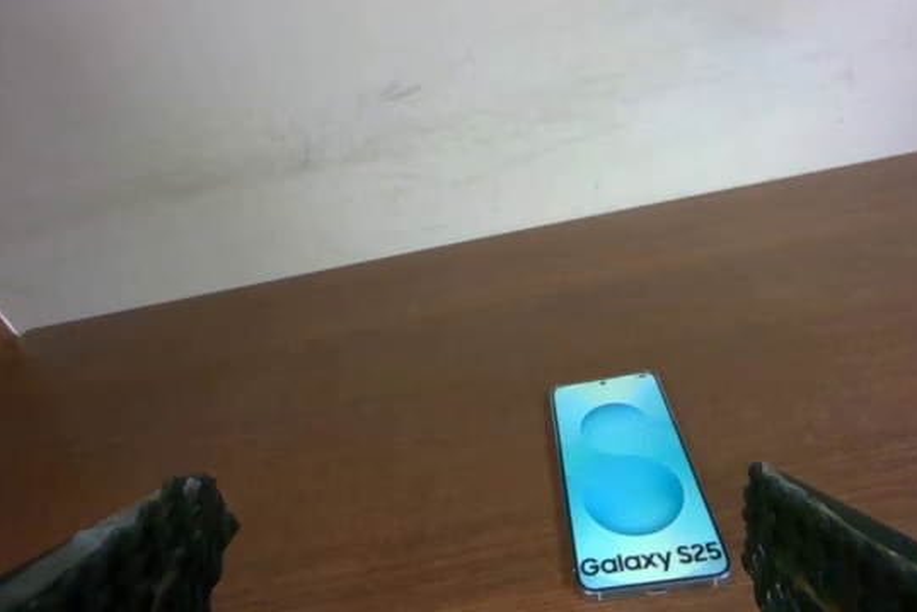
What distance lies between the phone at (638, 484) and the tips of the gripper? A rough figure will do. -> The gap is 22 cm.
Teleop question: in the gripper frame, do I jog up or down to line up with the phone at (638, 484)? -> Move the gripper down.
